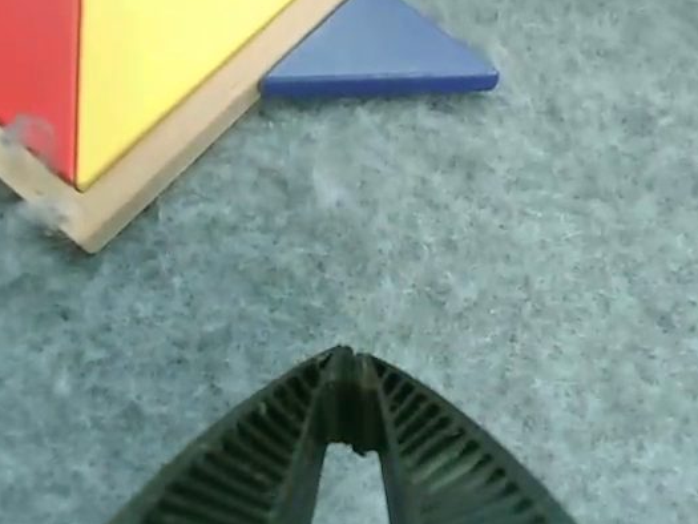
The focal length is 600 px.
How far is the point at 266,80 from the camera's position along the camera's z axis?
0.162 meters

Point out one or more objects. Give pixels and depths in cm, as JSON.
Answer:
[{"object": "dark blue triangle", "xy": [378, 52], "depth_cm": 16.8}]

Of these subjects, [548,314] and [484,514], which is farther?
[548,314]

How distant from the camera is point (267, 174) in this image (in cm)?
16.3

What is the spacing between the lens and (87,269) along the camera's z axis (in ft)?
0.503

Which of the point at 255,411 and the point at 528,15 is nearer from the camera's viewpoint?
the point at 255,411

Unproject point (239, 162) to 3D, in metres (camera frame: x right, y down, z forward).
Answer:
(-0.029, -0.027, 0.163)

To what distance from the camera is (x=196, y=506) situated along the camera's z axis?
8.4cm

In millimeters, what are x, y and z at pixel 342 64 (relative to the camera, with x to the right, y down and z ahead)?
(-2, -55, 166)

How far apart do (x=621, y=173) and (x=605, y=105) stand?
0.073 feet

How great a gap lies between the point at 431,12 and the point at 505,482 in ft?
0.470

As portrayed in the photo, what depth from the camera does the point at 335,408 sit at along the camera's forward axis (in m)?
0.114

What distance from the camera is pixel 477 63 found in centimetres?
17.0

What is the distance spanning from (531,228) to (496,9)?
7.2 centimetres

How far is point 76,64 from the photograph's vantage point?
0.157 m

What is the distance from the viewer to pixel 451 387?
0.151 meters

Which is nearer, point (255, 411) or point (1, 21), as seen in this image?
point (255, 411)

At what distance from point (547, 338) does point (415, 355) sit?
36 millimetres
